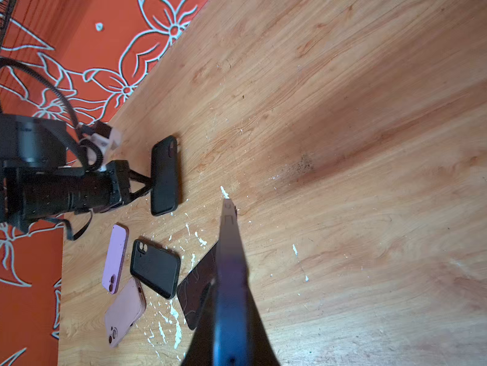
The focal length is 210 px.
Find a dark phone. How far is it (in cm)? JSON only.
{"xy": [164, 151], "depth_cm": 45.3}
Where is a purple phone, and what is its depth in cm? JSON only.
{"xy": [119, 235], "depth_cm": 51.3}
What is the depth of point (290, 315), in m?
0.26
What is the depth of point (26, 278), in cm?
66.9
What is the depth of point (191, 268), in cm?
36.4
